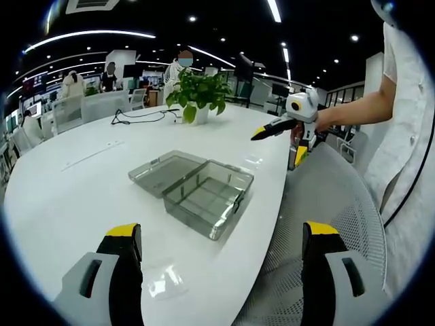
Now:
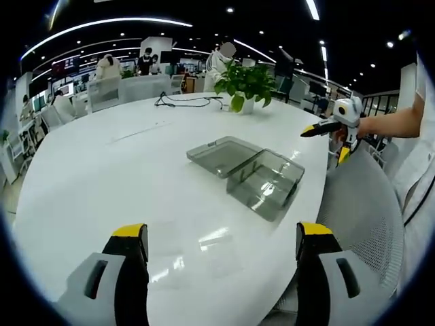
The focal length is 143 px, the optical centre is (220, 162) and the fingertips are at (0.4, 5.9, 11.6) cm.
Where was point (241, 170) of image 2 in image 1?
[180, 187]
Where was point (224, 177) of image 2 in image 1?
[160, 197]
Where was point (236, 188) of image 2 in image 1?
[175, 207]
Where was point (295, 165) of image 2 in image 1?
[243, 173]
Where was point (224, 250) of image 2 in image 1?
[164, 274]
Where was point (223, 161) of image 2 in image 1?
[164, 179]
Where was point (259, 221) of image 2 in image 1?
[201, 241]
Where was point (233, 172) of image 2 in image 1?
[169, 190]
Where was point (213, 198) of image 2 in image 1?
[153, 220]
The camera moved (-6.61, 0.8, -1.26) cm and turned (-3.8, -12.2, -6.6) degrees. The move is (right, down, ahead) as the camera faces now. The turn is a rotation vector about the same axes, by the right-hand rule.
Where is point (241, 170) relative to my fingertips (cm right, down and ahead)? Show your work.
Match in image 1: (180, 187)
Lens distortion: too large to triangulate
Estimated depth ≈ 29.4 cm
Right of the camera = (x - centre x) × depth / focal length = (241 - 220) × 29.4 / 143 = 4.3 cm
Down from the camera = (y - centre y) × depth / focal length = (170 - 162) × 29.4 / 143 = 1.6 cm
From the fingertips = (right, down, depth) - fingertips = (4.3, 1.6, 29.4) - (0.4, 5.9, 11.6) = (3.9, -4.3, 17.8) cm
If I closed now, would that point be between the fingertips? no
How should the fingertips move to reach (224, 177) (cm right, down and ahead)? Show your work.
Match in image 1: (160, 197)
Lens distortion: too large to triangulate
Estimated depth ≈ 26.0 cm
Right of the camera = (x - centre x) × depth / focal length = (224 - 220) × 26.0 / 143 = 0.7 cm
Down from the camera = (y - centre y) × depth / focal length = (177 - 162) × 26.0 / 143 = 2.7 cm
From the fingertips = (right, down, depth) - fingertips = (0.7, 2.7, 26.0) - (0.4, 5.9, 11.6) = (0.3, -3.2, 14.4) cm
If I closed now, would that point be between the fingertips? no
